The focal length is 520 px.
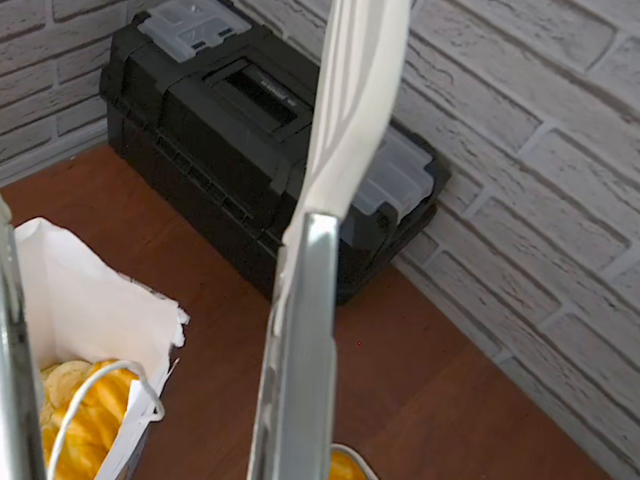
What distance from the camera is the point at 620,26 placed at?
1.746 feet

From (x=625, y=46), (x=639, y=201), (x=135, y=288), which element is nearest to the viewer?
(x=135, y=288)

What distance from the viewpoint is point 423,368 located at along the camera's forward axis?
68.8cm

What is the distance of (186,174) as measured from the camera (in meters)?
0.623

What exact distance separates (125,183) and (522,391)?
1.827 ft

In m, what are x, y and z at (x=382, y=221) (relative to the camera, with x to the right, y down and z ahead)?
(0.052, -0.016, 0.552)

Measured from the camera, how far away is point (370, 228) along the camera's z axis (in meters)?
0.546

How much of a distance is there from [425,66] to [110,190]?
40.5 cm

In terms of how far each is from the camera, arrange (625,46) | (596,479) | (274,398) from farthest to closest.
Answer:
(596,479) > (625,46) > (274,398)

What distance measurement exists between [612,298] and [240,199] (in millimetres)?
382

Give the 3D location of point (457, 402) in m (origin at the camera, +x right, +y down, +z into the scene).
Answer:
(0.149, 0.179, 0.678)

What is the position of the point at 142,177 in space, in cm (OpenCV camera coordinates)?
(-24.9, -8.3, 70.1)

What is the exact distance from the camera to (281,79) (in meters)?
0.628

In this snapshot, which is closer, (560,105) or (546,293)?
(560,105)

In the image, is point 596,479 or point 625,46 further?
point 596,479

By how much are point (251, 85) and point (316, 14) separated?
0.140 metres

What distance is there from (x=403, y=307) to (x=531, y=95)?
269mm

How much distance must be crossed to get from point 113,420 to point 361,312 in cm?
39.4

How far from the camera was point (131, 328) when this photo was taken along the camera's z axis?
0.346m

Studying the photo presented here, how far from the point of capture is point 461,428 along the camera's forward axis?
0.657m

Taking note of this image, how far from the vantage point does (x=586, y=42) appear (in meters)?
0.550

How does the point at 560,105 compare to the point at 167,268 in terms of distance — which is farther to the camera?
the point at 167,268

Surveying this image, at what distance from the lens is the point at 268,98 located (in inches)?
23.98
